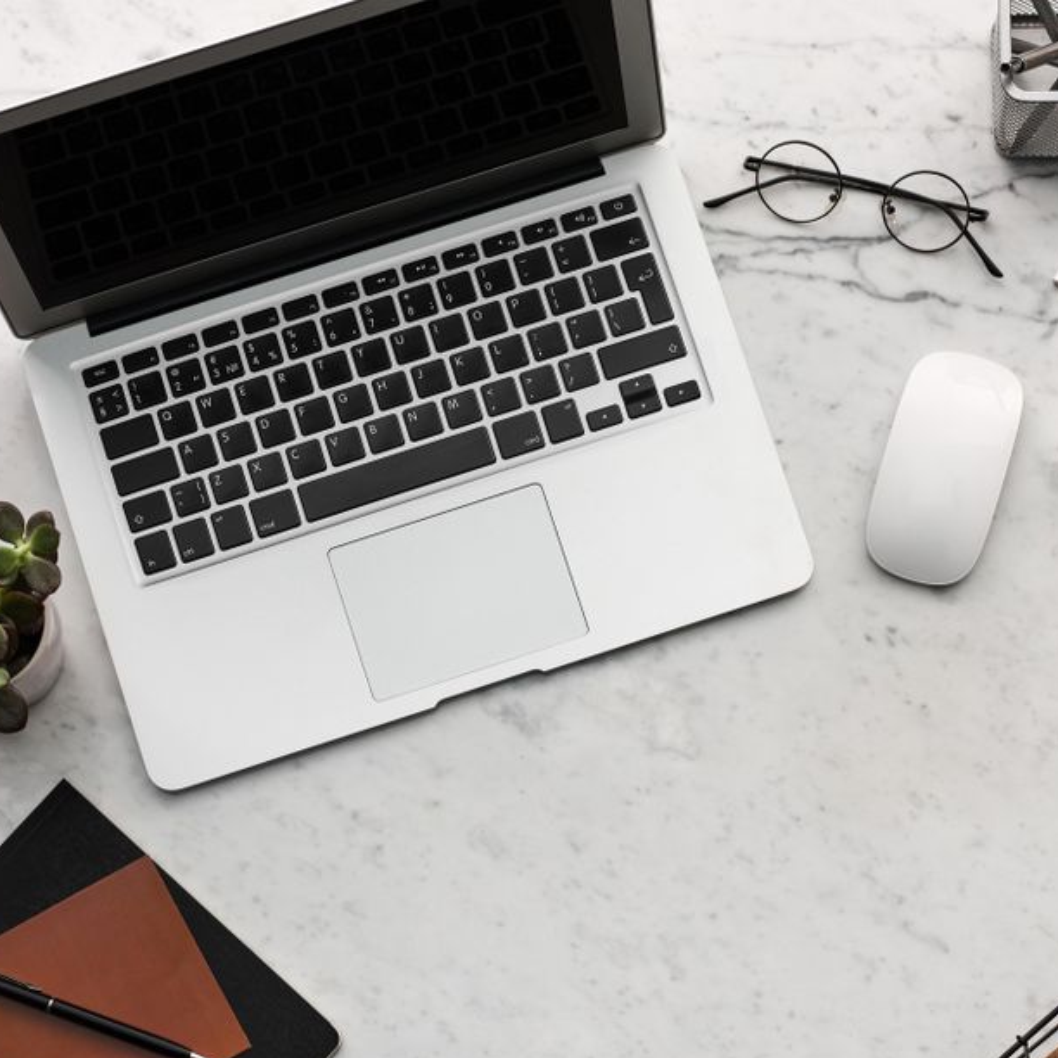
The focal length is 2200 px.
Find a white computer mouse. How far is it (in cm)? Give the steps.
Location: (943, 467)
Edge pixels: (910, 579), (975, 356)
Span in the image = √((975 − 910)² + (579 − 356)²) = 232 px
True span ≈ 11.0 cm
Distance from the camera = focal length × true span / span in the image = 2200 × 11.0 / 232 = 104.3 cm
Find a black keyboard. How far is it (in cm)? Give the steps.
Location: (391, 386)
Edge pixels: (111, 474), (671, 293)
Span in the image = √((671 − 111)² + (474 − 293)²) = 589 px
True span ≈ 27.8 cm
Distance from the camera = focal length × true span / span in the image = 2200 × 27.8 / 589 = 103.8 cm
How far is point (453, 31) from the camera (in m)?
0.964
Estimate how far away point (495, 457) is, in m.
1.038
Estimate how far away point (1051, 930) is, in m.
1.038
